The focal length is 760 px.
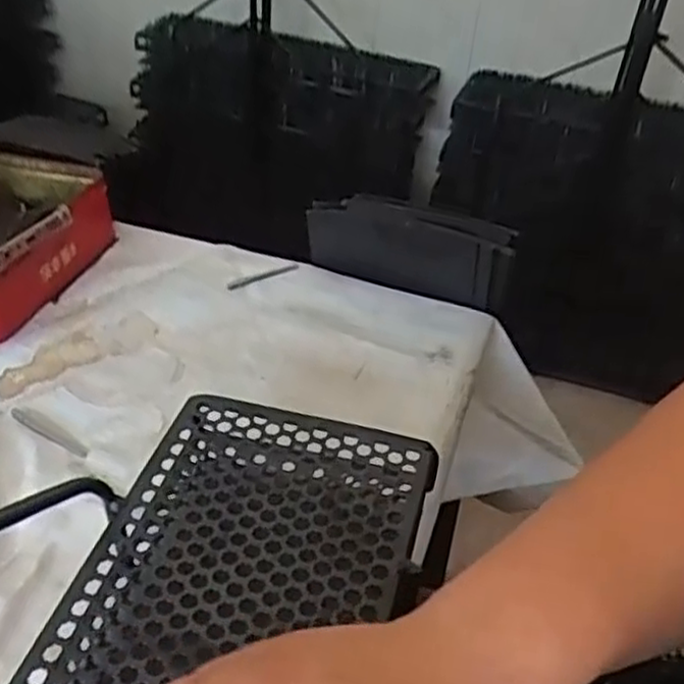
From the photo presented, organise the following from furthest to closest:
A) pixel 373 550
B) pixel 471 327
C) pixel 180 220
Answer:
pixel 180 220 → pixel 471 327 → pixel 373 550

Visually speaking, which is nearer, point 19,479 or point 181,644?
point 181,644

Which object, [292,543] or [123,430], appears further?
[123,430]

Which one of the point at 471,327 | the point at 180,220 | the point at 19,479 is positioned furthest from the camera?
the point at 180,220

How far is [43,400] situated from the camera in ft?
1.720

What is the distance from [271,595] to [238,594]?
0.016 meters

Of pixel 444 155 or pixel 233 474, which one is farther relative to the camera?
pixel 444 155

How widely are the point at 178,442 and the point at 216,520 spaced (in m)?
0.058

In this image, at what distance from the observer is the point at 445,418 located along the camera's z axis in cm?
55.0

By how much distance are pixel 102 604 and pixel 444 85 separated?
149.2 centimetres

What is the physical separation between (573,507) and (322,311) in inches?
13.69

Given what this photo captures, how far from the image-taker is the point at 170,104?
5.036 feet

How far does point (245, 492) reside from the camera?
389mm

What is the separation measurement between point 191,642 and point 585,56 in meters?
1.354

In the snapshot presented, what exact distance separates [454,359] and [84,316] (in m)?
0.286

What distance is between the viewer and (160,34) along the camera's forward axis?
58.25 inches

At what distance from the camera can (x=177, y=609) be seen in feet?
1.081

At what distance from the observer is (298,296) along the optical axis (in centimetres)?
64.0

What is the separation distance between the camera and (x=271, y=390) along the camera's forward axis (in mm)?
566

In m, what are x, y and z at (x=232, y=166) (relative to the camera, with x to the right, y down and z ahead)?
(-0.219, -0.343, 1.558)

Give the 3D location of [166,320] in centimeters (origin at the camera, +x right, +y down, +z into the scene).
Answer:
(-14.0, -1.6, 60.6)

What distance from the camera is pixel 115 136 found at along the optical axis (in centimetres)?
176.4

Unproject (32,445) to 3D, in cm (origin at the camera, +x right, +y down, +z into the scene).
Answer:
(-20.3, 6.8, 48.8)
